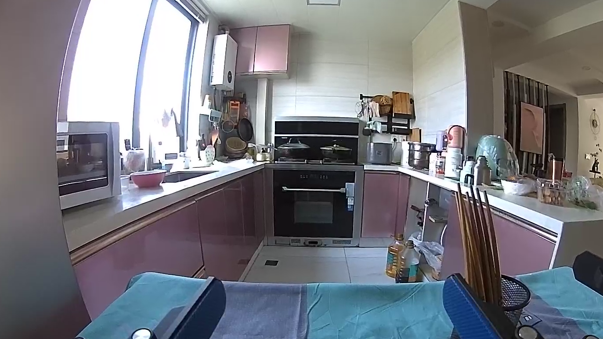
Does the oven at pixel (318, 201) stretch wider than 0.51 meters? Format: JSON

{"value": true}

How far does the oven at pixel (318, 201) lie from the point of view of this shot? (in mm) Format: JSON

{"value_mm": 2486}

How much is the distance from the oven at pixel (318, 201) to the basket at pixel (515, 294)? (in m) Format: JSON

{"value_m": 2.257}

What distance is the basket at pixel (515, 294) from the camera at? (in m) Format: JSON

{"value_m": 0.261}

